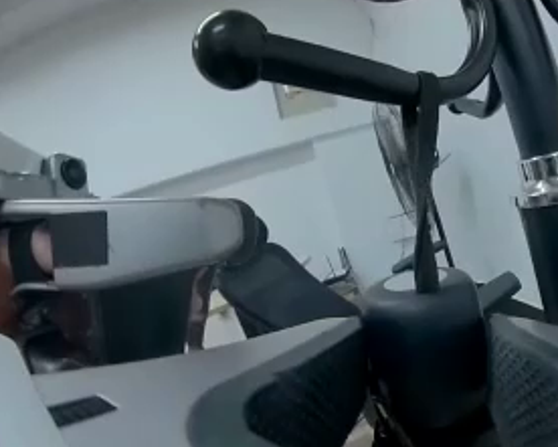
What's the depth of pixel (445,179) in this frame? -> 1.84 meters
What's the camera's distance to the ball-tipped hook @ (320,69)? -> 0.08 meters
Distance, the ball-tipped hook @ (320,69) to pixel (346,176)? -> 2.48 meters
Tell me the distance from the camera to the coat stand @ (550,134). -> 0.09 meters
